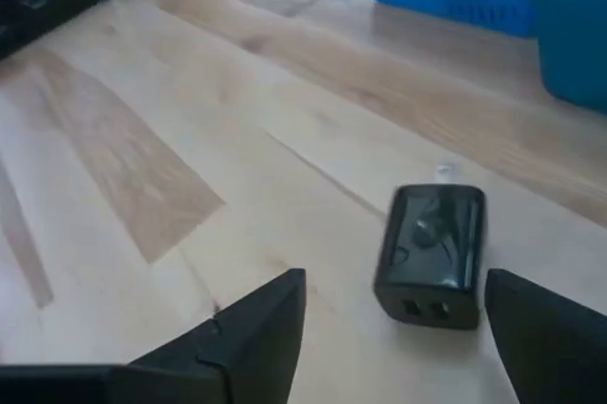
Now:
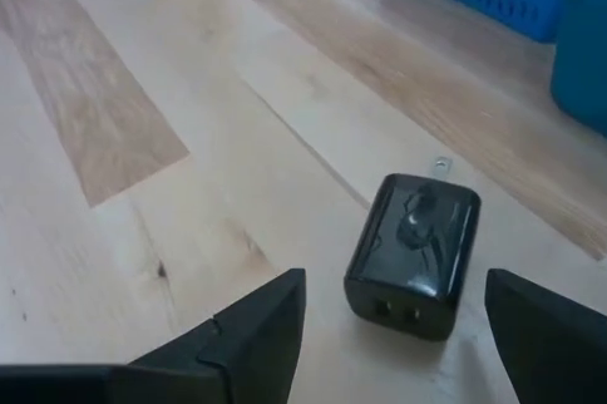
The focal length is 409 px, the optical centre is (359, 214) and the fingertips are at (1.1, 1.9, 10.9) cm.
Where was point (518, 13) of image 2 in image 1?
[498, 17]
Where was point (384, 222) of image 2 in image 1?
[402, 230]
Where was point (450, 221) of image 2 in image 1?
[456, 219]
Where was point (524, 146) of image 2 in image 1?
[528, 137]
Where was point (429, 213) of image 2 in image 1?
[436, 215]
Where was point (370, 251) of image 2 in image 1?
[393, 258]
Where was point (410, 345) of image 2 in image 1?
[445, 338]
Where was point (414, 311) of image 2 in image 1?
[442, 306]
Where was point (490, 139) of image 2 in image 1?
[494, 138]
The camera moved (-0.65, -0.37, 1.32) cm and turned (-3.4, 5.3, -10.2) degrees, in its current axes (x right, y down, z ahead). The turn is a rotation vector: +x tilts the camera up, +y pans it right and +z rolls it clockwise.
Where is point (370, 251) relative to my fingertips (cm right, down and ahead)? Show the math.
Same point in image 1: (393, 258)
Lens distortion: small
Corrected for the turn = (393, 258) rotated by (3.4, -5.3, 10.2) degrees = (349, 236)
Parallax in x = 349 - 370 = -21 px
Pixels from centre = 349 - 359 = -10 px
Depth = (focal length * move right - pixels from centre * move ahead) / parallax = (409 * (-0.65) - (-10) * 1.32) / (-21) = (-265.85 - (-13.2)) / (-21) = -252.65 / (-21) = 12.0 cm
Right of the camera = (x - centre x) * depth / focal length = (370 - 359) * 12.0 / 409 = 0.3 cm
Down from the camera = (y - centre y) * depth / focal length = (251 - 214) * 12.0 / 409 = 1.1 cm
Offset = (right, down, depth) - fingertips = (0.3, 1.1, 12.0) - (1.1, 1.9, 10.9) = (-0.8, -0.8, 1.1) cm
Would the fingertips close on that exact spot? maybe
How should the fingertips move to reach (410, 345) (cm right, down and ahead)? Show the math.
Same point in image 1: (445, 338)
Lens distortion: small
Corrected for the turn = (445, 338) rotated by (3.4, -5.3, 10.2) degrees = (385, 320)
Parallax in x = 385 - 410 = -25 px
Pixels from centre = 385 - 359 = 26 px
Depth = (focal length * move right - pixels from centre * move ahead) / parallax = (409 * (-0.65) - 26 * 1.32) / (-25) = (-265.85 - 34.32) / (-25) = -300.17 / (-25) = 12.0 cm
Right of the camera = (x - centre x) * depth / focal length = (410 - 359) * 12.0 / 409 = 1.5 cm
Down from the camera = (y - centre y) * depth / focal length = (345 - 214) * 12.0 / 409 = 3.8 cm
Offset = (right, down, depth) - fingertips = (1.5, 3.8, 12.0) - (1.1, 1.9, 10.9) = (0.4, 1.9, 1.1) cm
Would the fingertips close on that exact spot? no
